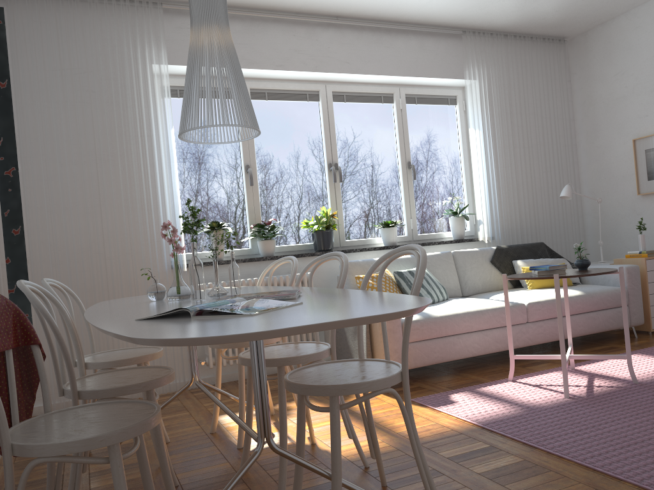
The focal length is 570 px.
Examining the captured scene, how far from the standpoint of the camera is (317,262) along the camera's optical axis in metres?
2.70

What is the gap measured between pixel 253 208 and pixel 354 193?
3.21ft

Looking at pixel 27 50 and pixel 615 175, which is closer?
pixel 27 50

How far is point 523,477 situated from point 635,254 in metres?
3.42

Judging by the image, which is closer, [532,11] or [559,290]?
[559,290]

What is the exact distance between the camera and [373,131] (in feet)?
17.2

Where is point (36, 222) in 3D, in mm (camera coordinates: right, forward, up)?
(-1972, 3838, 216)

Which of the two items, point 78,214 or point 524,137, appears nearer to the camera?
point 78,214

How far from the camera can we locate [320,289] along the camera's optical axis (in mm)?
2252

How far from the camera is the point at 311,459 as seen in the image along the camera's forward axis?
2.54 metres

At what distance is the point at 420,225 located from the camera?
5.42 metres

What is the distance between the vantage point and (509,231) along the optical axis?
544cm

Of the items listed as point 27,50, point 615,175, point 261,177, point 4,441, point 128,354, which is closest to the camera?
point 4,441

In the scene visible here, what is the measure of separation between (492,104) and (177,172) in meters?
3.04

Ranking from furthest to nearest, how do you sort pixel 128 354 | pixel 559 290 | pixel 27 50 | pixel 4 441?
pixel 27 50 > pixel 559 290 > pixel 128 354 > pixel 4 441

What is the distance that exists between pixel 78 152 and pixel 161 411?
1.87 metres

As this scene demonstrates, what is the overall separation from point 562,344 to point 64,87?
11.9ft

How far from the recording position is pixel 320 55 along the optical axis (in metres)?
4.79

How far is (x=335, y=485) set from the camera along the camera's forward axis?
169 centimetres

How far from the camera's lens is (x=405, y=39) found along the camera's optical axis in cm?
512

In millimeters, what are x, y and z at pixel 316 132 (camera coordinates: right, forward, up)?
(-93, 5024, 1088)

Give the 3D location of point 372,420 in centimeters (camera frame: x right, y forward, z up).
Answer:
(17, 210, -61)

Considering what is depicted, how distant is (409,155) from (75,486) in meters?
4.16
